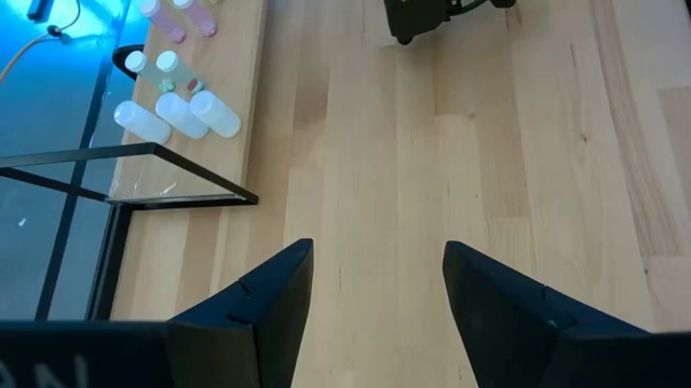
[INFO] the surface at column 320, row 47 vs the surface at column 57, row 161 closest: The surface at column 57, row 161.
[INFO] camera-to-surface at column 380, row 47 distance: 47.9 cm.
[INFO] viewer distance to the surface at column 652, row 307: 32.2 cm.
